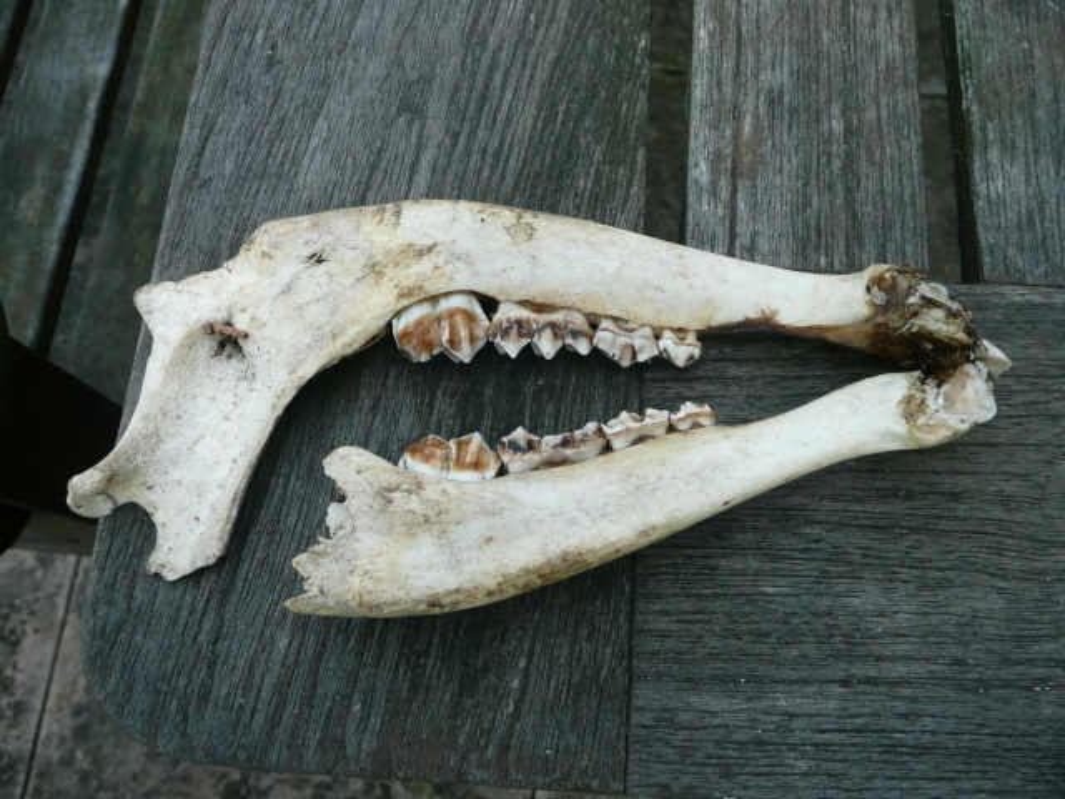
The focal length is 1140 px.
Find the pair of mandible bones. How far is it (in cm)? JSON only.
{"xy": [548, 475], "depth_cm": 18.1}
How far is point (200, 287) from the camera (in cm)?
18.9
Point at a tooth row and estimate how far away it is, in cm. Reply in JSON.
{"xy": [546, 446], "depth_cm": 18.7}
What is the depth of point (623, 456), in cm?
18.3
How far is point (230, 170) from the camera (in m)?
0.209
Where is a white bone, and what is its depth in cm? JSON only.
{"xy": [388, 273], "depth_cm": 18.8}
